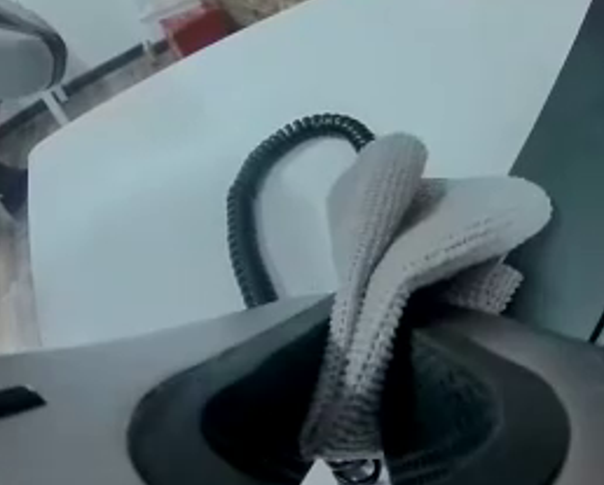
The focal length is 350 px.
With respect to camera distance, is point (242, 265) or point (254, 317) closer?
point (254, 317)

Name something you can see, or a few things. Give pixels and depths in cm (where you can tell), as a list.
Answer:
- grey cloth (403, 240): 9.8 cm
- cord (242, 207)

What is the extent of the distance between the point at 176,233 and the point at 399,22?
10.86 inches

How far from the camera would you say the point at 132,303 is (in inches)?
7.49

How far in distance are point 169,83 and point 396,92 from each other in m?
0.227

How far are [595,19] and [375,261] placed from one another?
5.04 inches

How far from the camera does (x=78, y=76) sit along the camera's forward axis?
2149 mm

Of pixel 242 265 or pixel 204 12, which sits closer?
pixel 242 265

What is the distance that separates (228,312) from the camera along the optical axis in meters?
0.173

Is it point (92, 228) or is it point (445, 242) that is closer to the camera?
point (445, 242)

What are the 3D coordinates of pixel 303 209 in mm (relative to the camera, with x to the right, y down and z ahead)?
(0, -17, 190)

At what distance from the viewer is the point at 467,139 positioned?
0.188m

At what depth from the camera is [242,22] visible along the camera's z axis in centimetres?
117.7

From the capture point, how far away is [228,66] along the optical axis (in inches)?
12.16

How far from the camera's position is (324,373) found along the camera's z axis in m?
0.093

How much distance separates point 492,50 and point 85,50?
8.917 feet

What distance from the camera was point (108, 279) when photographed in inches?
7.97

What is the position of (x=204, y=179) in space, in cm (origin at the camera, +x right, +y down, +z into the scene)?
(-6.4, -3.9, 22.8)
